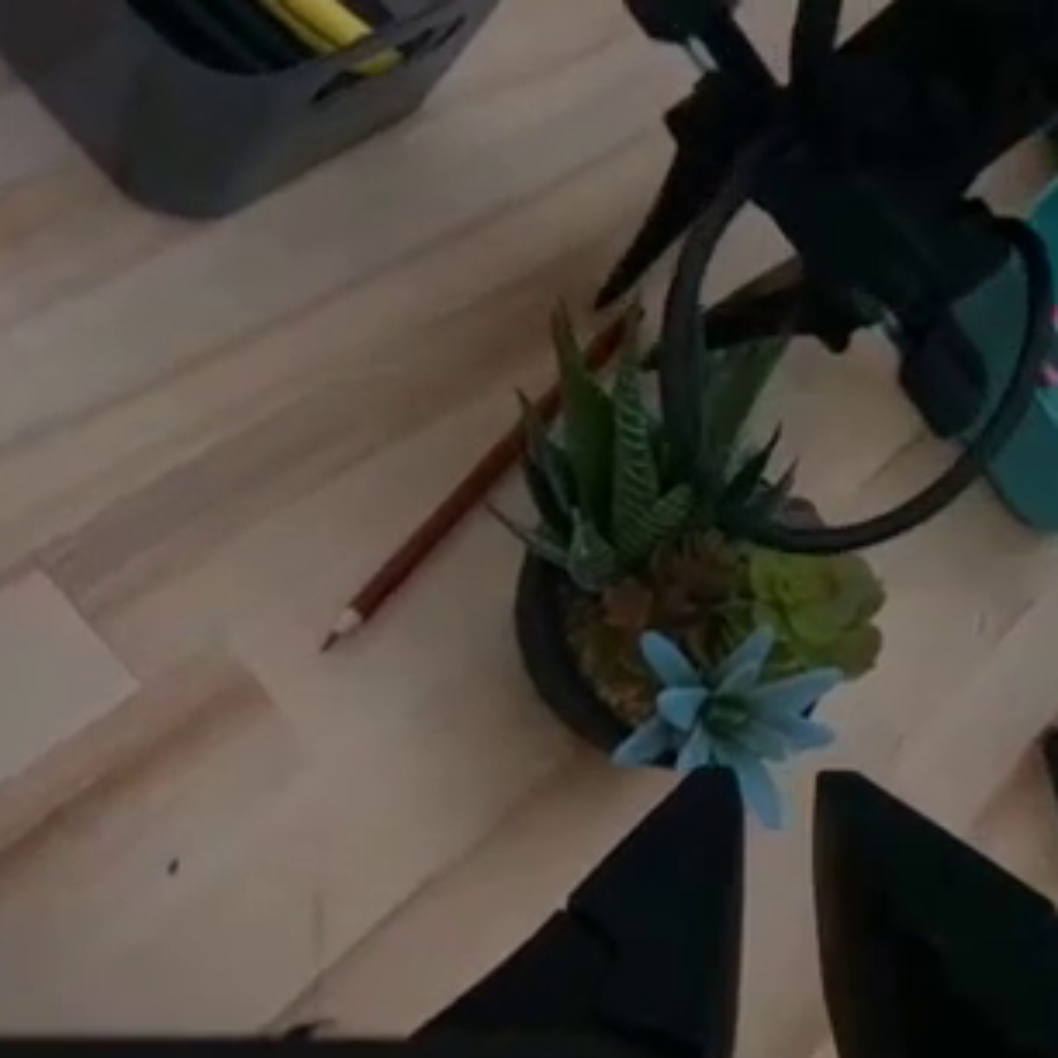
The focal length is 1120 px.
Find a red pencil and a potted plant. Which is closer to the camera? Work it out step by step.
Red pencil: pixel (451, 513), depth ≈ 36.2 cm
Potted plant: pixel (689, 634), depth ≈ 28.7 cm
Depths: 28.7 < 36.2
Answer: potted plant
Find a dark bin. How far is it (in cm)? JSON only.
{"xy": [205, 133], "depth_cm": 29.4}
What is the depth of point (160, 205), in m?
0.328
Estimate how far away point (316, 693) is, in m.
0.328
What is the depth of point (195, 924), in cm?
29.9
